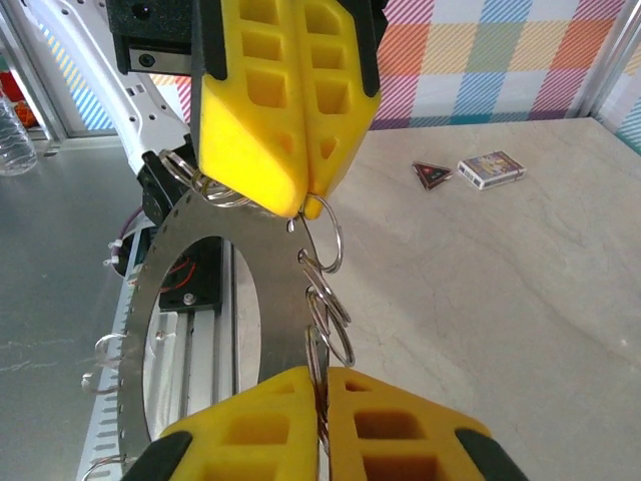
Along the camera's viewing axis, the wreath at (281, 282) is 0.116 metres out.
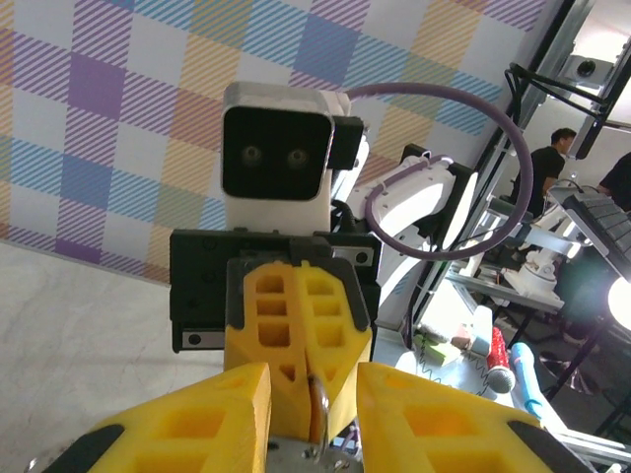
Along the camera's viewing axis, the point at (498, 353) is 0.821 metres out.
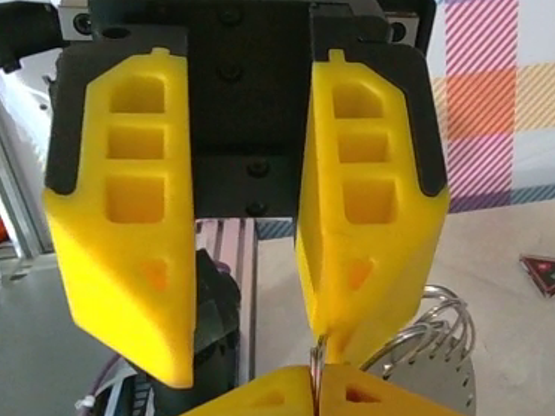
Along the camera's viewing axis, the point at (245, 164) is 0.164 metres out.
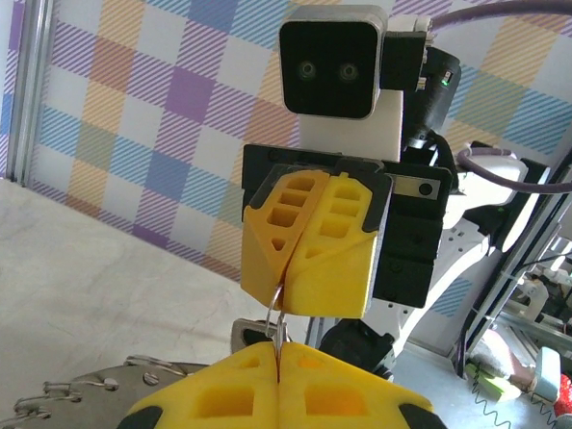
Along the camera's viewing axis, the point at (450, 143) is 0.695 metres out.
